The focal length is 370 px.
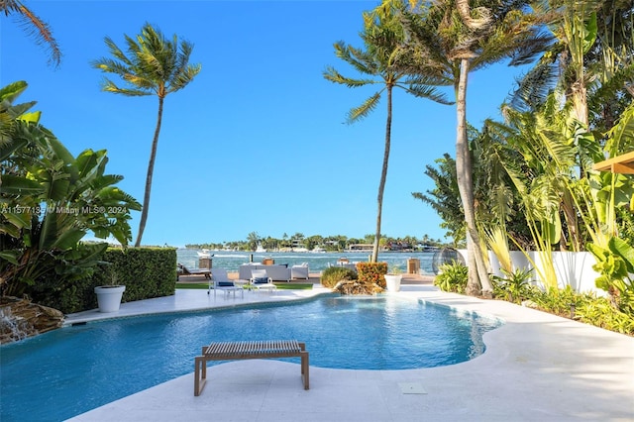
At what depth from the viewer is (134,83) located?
57.1 ft

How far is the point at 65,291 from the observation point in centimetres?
1022

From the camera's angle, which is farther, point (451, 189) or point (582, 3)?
point (451, 189)

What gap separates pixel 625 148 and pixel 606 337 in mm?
4567

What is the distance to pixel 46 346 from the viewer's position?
7.66 meters

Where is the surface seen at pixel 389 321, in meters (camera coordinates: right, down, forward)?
(1.98, 3.01, 10.14)

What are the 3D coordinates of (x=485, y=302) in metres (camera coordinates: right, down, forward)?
(5.54, 3.01, 12.22)

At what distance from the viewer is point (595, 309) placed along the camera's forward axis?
29.2 feet

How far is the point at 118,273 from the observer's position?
39.7 feet

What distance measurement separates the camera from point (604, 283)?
332 inches

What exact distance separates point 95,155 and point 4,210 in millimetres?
2469

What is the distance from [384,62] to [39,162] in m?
14.0

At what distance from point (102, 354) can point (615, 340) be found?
9.93 m

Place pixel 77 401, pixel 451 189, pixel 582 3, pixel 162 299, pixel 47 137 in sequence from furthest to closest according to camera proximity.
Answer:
pixel 451 189 → pixel 162 299 → pixel 582 3 → pixel 47 137 → pixel 77 401

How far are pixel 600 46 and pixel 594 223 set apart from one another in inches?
370

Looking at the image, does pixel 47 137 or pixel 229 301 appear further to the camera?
pixel 229 301

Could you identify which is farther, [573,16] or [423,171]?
[423,171]

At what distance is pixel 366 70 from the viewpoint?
18.2 metres

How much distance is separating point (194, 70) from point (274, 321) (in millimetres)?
13234

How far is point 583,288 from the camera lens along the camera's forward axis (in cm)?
1093

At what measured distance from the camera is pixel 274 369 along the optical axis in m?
5.61

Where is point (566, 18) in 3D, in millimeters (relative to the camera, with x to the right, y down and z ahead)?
(7503, -5802, 11219)

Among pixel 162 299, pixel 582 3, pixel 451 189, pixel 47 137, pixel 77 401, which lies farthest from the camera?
pixel 451 189
